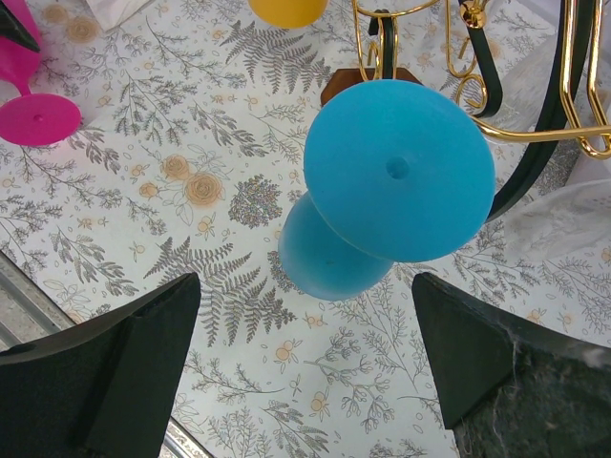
Q: Measure the sideways offset of the blue goblet located at (x=399, y=166) from the jaws. Measure in cm.
A: It's 3.5 cm right.
Q: how far ahead along the gripper direction is the blue goblet located at (x=399, y=166)
Measure in cm.
A: Around 3.0 cm to go.
Q: In the left-right direction, how far is the yellow bowl located at (x=281, y=13) from the fingers in cm?
A: Maybe 2.6 cm left.
